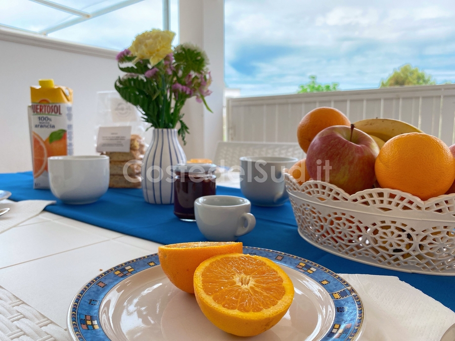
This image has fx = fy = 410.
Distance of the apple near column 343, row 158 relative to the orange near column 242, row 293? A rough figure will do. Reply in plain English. Straight-line distance, the orange near column 242, row 293 to the apple near column 343, row 158: 211 mm.
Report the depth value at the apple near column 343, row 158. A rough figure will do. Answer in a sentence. Seen from the camera, the apple near column 343, row 158 lies at a depth of 459 mm.
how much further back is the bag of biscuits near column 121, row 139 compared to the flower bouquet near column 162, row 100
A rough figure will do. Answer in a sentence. Along the optical axis, the bag of biscuits near column 121, row 139 lies beyond the flower bouquet near column 162, row 100 by 117 mm.
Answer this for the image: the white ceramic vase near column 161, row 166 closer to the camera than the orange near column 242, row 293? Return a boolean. false
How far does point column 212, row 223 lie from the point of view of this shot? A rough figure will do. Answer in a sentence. Point column 212, row 223 appears at a camera distance of 490 mm.
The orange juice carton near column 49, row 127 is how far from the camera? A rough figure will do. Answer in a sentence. The range from the camera to the orange juice carton near column 49, row 127 is 749 mm.
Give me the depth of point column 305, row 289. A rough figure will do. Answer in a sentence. From the lens, point column 305, row 289 is about 365 mm away.
